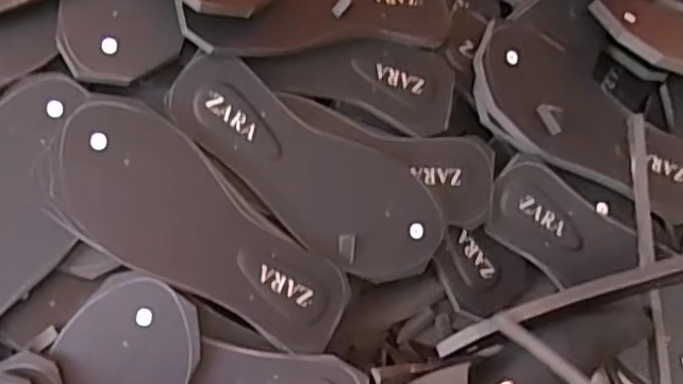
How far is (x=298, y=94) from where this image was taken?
0.54 m

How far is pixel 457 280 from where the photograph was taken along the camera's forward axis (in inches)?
23.02

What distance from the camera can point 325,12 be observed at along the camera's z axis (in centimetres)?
54.8

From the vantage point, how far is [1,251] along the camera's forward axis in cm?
44.1

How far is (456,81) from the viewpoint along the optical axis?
2.014 feet

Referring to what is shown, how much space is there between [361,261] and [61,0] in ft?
1.01

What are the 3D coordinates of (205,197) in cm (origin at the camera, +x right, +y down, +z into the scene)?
(-10.4, 0.4, 48.6)

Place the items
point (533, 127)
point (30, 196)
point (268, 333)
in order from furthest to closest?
point (533, 127), point (268, 333), point (30, 196)

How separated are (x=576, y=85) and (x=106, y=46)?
0.42m

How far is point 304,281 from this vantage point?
0.51 meters

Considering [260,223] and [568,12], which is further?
[568,12]

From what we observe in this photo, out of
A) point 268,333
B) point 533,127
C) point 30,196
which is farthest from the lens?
point 533,127

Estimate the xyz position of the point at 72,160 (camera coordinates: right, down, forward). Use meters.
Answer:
(-0.193, -0.023, 0.452)

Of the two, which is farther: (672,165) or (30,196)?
(672,165)

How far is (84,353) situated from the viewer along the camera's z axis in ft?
1.51

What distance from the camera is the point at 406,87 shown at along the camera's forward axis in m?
0.58

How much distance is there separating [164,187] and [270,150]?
0.09 m

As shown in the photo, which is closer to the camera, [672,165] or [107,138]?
[107,138]

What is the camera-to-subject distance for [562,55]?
63.5cm

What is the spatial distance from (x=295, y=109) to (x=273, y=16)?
0.07 m

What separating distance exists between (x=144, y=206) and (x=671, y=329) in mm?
468

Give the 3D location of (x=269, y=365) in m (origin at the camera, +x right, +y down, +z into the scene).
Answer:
(-0.057, 0.132, 0.497)

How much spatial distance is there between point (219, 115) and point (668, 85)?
0.45m
